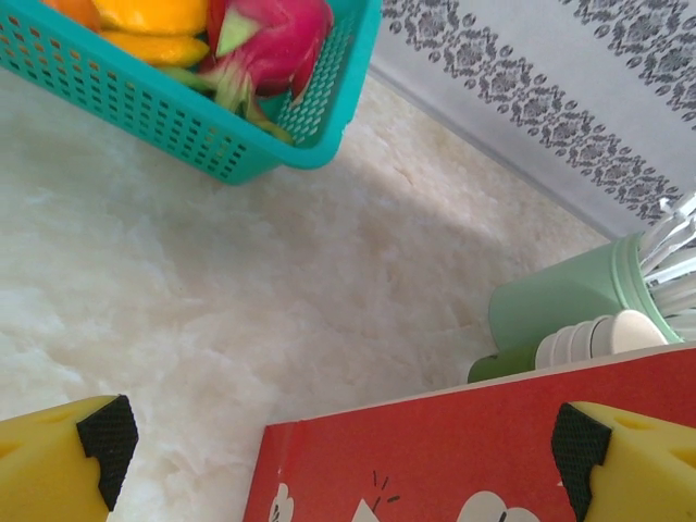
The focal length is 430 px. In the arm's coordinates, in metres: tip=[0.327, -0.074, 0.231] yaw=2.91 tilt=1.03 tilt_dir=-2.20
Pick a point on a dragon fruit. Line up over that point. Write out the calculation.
Dragon fruit: at (266, 42)
Going straight down, the gripper lands at: (148, 449)
Error right in the image: about 0.013 m
Error up in the image: about 0.280 m
Image right, in the arm's axes = (cos(yaw), sin(yaw)) = (cos(2.91), sin(2.91)) = (-0.973, 0.230)
Image up, in the arm's axes = (-sin(yaw), cos(yaw)) = (-0.230, -0.973)
Move = error right * image right + error up * image up = 0.013 * (-0.973, 0.230) + 0.280 * (-0.230, -0.973) = (-0.077, -0.269) m
Target = tip + move = (0.327, -0.074) + (-0.077, -0.269) = (0.250, -0.343) m
Length of the move = sqrt((-0.077)^2 + (-0.269)^2) = 0.280 m
Already lined up (within 0.02 m)? 0.280 >= 0.02, so no
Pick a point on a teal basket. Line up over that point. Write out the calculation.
Teal basket: at (61, 57)
Going straight down, the gripper lands at: (148, 449)
Error right in the image: about -0.103 m
Error up in the image: about 0.209 m
Image right, in the arm's axes = (cos(yaw), sin(yaw)) = (cos(2.91), sin(2.91)) = (-0.973, 0.230)
Image up, in the arm's axes = (-sin(yaw), cos(yaw)) = (-0.230, -0.973)
Move = error right * image right + error up * image up = -0.103 * (-0.973, 0.230) + 0.209 * (-0.230, -0.973) = (0.052, -0.227) m
Target = tip + move = (0.327, -0.074) + (0.052, -0.227) = (0.379, -0.301) m
Length of the move = sqrt(0.052^2 + (-0.227)^2) = 0.233 m
Already lined up (within 0.02 m)? 0.233 >= 0.02, so no
